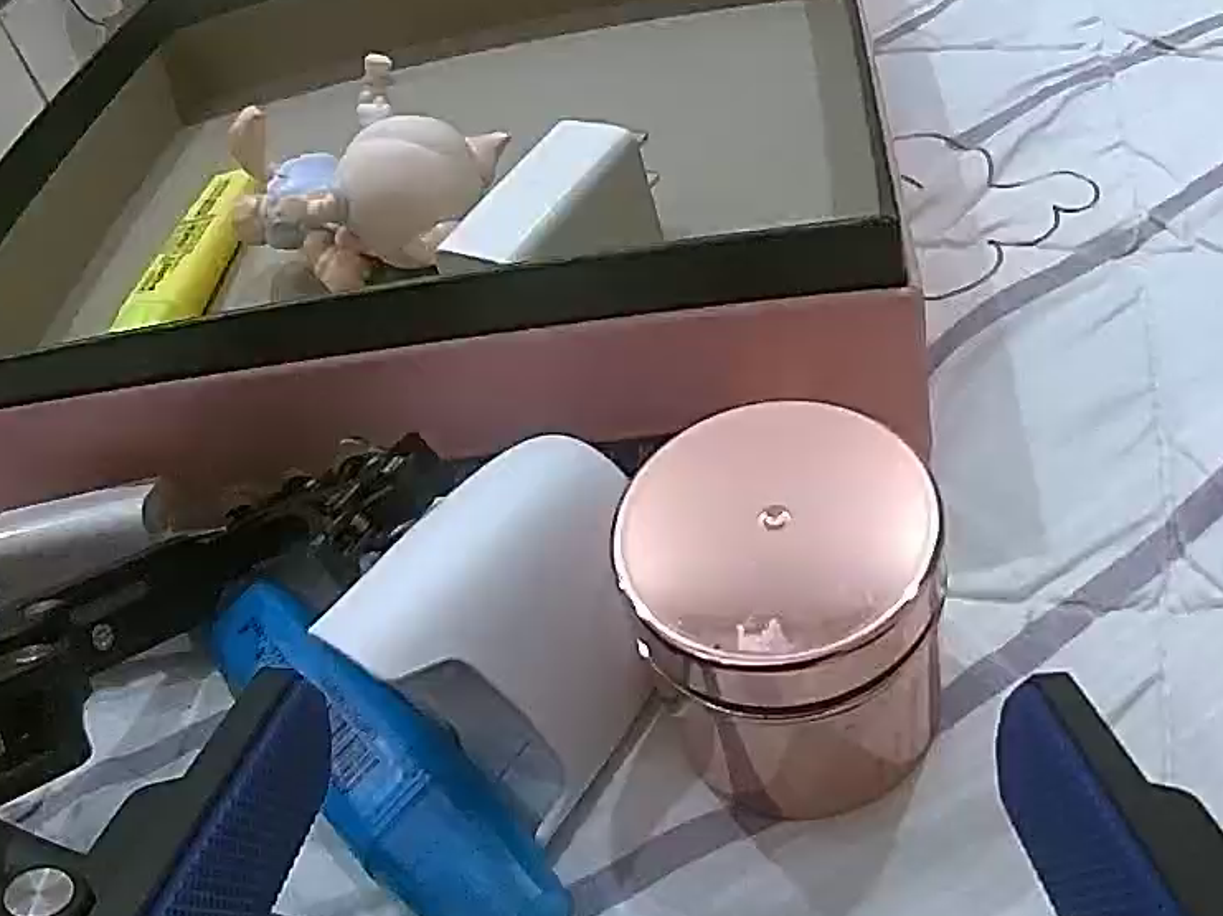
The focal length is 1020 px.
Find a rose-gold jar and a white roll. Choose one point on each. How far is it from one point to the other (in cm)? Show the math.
Rose-gold jar: pixel (786, 596), depth ≈ 12.7 cm
White roll: pixel (497, 613), depth ≈ 14.7 cm
Offset across the image ≈ 4.0 cm
Depth offset = 14.7 - 12.7 = 2.0 cm
Distance = √(offset across the image² + depth offset²) = √(4.0² + 2.0²) = 4.5 cm
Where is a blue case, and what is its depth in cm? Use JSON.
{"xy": [398, 778], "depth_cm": 16.0}
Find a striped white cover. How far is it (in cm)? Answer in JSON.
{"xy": [1174, 448], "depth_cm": 18.3}
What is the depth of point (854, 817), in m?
0.151
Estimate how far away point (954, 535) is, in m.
0.183
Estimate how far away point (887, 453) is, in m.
0.139
